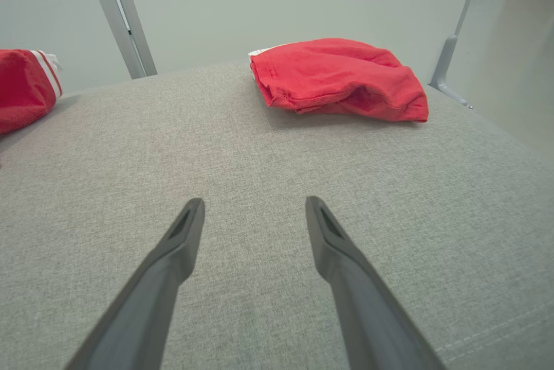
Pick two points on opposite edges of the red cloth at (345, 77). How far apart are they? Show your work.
Physical span ~ 16.4 cm
Opposite edges: (252, 70), (420, 84)
Span in pixels = sqrt((420 - 252)**2 + (84 - 70)**2) = 169 px
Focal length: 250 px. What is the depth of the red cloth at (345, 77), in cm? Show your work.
Distance = focal length * physical span / span in pixels = 250 * 16.4 / 169 = 24.3 cm
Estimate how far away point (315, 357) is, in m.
0.134
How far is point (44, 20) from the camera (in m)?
0.579
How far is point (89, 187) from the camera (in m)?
0.219
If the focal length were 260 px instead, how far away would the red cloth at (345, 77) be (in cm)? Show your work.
Distance = focal length * physical span / span in pixels = 260 * 16.4 / 169 = 25.2 cm
